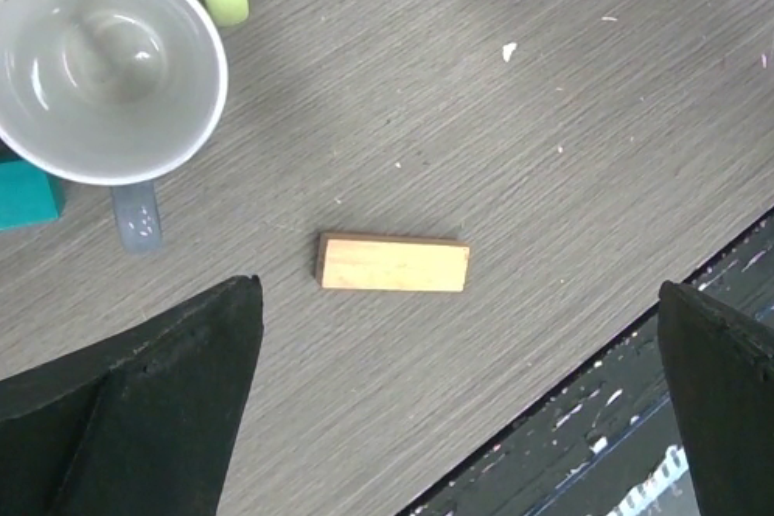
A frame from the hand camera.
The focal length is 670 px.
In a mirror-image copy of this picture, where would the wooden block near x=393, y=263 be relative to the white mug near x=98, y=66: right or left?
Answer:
Left.
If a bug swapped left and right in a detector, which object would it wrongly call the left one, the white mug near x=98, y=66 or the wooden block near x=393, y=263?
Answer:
The wooden block.
